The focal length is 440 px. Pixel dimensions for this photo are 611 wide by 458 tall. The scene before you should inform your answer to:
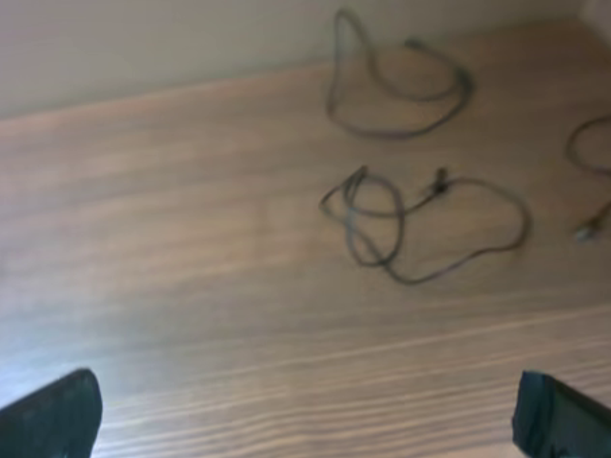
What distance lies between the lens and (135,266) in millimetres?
543

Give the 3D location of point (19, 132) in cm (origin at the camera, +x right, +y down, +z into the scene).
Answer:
(-47.5, -16.0, 73.2)

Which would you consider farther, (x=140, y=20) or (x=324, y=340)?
(x=140, y=20)

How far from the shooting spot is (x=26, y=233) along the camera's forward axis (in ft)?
1.948

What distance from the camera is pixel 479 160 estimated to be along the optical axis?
0.583 metres

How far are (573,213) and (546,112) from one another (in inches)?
7.33

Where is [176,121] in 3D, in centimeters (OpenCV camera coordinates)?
(-20.6, -17.1, 70.2)

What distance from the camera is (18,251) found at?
577mm

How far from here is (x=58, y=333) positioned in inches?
19.59

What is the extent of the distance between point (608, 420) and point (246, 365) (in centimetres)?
41.3

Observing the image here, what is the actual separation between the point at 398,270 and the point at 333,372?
139 mm

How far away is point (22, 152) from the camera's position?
27.55 inches

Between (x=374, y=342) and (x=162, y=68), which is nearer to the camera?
(x=374, y=342)

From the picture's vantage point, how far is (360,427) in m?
0.403

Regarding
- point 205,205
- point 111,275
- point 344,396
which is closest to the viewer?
point 344,396

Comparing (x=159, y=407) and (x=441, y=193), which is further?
(x=441, y=193)

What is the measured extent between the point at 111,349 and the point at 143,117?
39.8 cm

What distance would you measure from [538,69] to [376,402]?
1.908 feet

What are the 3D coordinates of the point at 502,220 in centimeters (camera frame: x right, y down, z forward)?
(23.8, -1.1, 52.3)

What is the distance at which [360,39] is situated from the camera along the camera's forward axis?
28.61 inches

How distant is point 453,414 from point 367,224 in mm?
235

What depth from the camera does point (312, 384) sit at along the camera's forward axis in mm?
432

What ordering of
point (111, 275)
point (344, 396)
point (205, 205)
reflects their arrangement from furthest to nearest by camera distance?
point (205, 205)
point (111, 275)
point (344, 396)
